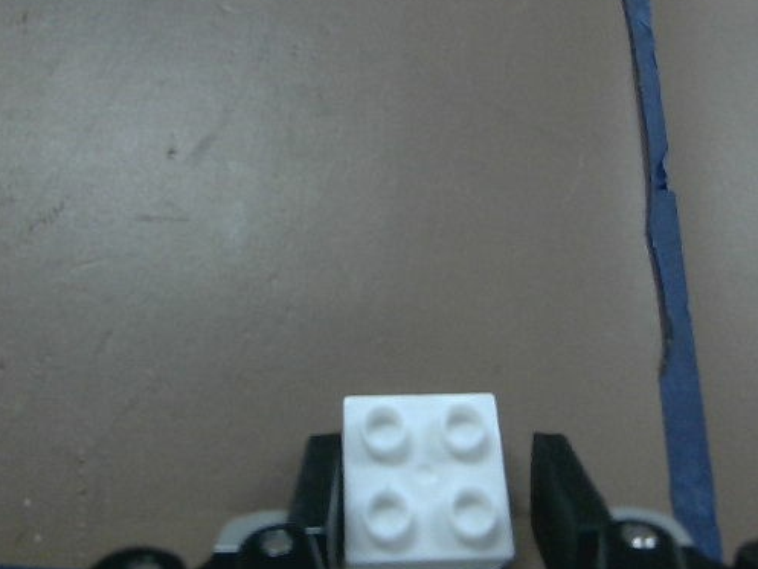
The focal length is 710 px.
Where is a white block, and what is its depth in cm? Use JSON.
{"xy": [427, 507], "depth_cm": 13.6}
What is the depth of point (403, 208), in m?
0.188
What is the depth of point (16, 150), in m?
0.190
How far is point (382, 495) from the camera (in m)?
0.135
